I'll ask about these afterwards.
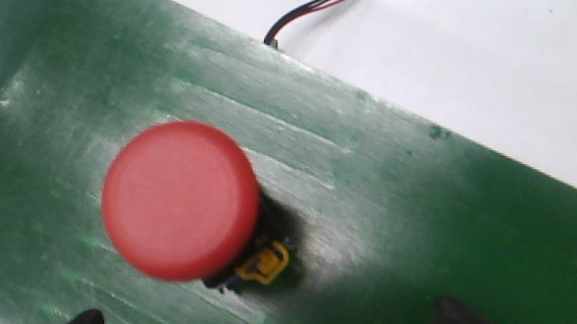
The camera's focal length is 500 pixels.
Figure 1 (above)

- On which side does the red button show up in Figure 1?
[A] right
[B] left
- B
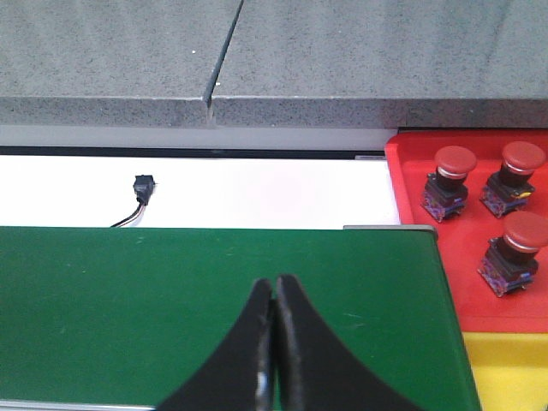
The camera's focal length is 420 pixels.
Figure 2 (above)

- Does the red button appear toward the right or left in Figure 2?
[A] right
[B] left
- A
